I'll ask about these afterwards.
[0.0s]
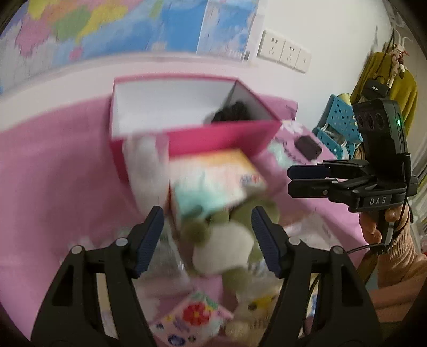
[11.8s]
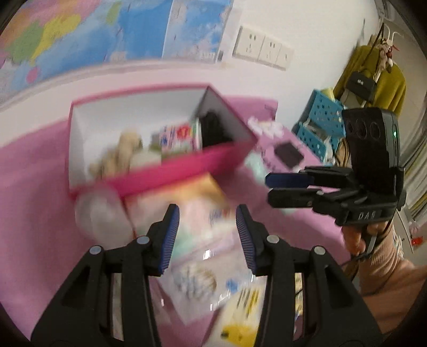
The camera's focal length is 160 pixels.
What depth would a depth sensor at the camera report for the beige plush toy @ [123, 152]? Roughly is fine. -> 185mm, roughly.
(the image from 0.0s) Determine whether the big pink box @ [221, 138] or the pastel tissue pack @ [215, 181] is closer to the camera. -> That's the pastel tissue pack.
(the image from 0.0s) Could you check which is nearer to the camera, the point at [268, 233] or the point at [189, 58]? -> I'd say the point at [268, 233].
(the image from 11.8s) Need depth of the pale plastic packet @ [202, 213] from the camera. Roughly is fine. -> 191mm from the camera.
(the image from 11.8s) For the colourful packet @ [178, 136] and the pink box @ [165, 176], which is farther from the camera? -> I'd go with the colourful packet.
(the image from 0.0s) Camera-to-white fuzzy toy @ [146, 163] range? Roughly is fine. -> 138mm, roughly.
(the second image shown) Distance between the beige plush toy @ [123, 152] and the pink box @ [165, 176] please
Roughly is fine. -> Roughly 63mm.
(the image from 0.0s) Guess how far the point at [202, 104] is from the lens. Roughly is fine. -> I'd estimate 377mm.
